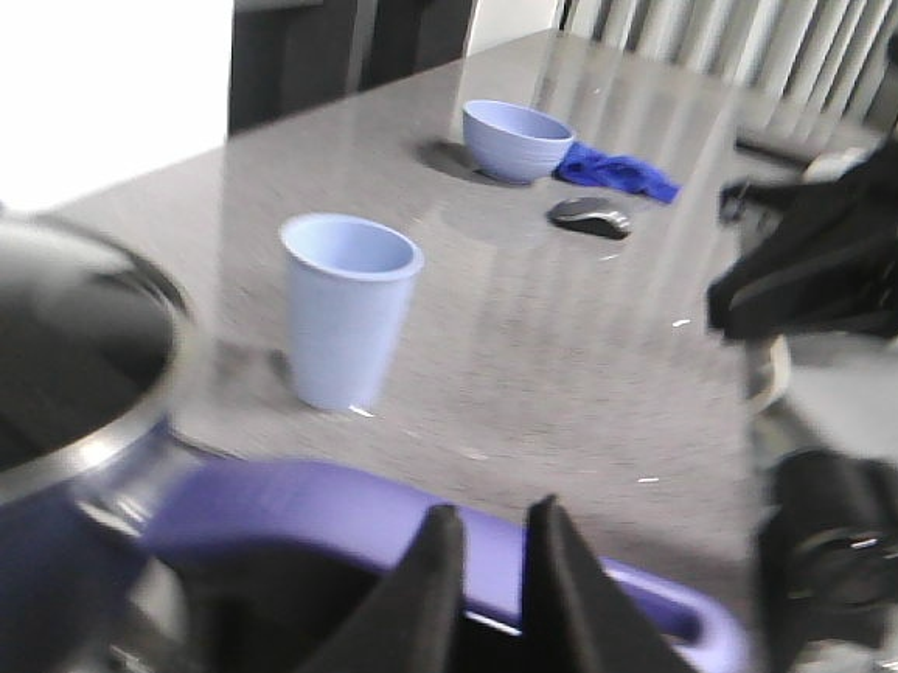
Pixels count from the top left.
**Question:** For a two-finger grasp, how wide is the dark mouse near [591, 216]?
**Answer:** Roughly 4.5 cm.

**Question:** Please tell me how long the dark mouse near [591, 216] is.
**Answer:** Roughly 9.1 cm.

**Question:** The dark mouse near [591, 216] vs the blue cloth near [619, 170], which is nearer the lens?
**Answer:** The dark mouse.

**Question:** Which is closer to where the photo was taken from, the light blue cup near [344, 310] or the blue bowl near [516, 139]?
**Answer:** The light blue cup.

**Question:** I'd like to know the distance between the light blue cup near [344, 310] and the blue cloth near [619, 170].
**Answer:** Roughly 74.8 cm.

